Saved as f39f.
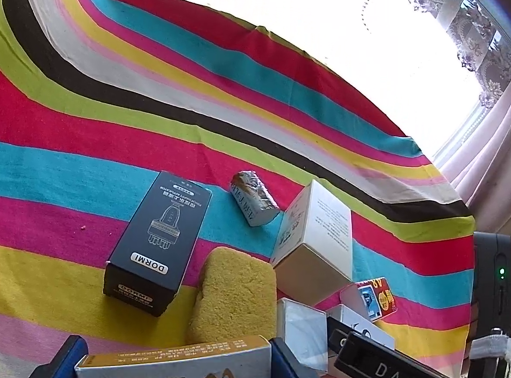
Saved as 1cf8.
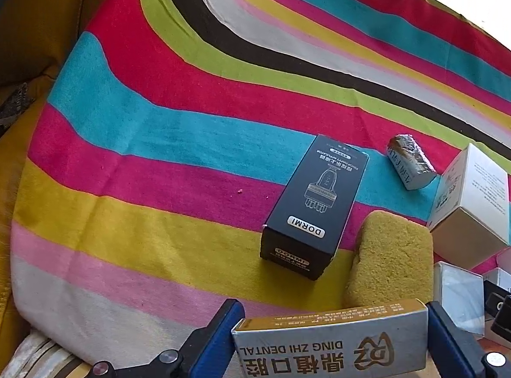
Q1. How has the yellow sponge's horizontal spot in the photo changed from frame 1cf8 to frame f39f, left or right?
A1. left

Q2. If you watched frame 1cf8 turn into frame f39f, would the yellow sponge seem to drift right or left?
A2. left

